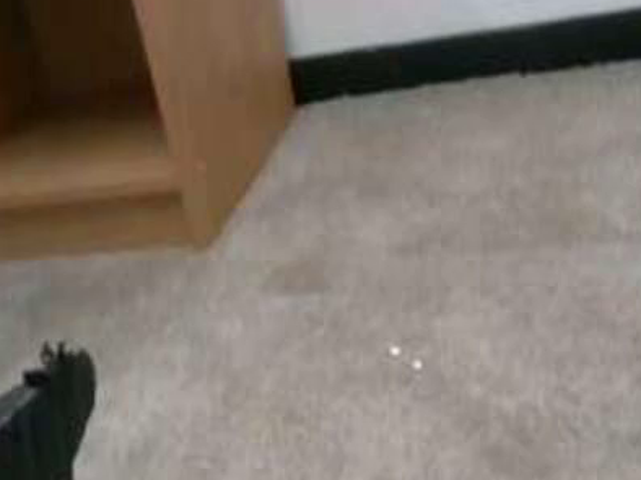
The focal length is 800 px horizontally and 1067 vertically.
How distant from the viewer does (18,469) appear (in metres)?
0.100

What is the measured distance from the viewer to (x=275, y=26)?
1.076 metres

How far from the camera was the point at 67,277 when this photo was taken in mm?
912

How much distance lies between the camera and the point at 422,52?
1.065m

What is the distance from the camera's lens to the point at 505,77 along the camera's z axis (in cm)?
104.3

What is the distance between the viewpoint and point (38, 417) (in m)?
0.106

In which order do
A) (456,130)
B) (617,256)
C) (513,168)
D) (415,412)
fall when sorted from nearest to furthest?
1. (415,412)
2. (617,256)
3. (513,168)
4. (456,130)

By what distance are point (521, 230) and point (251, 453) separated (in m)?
0.316

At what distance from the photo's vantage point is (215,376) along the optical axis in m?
0.699

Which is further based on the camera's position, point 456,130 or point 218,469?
point 456,130

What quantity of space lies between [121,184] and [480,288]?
16.28 inches

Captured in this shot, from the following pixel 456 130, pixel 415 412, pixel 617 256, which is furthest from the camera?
pixel 456 130

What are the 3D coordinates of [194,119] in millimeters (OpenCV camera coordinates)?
(-133, -93, 877)

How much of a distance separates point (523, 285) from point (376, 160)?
0.304m

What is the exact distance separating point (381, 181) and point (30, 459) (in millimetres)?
813

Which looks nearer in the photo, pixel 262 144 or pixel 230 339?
pixel 230 339

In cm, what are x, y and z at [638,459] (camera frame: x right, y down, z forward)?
(20.9, 10.8, 50.1)

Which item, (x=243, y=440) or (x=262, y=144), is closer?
(x=243, y=440)

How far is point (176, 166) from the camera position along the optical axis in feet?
2.834

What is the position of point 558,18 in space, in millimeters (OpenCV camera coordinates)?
(296, -203, 1000)

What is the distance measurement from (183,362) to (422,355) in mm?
225

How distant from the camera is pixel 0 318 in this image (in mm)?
876

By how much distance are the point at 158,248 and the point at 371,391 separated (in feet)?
1.212
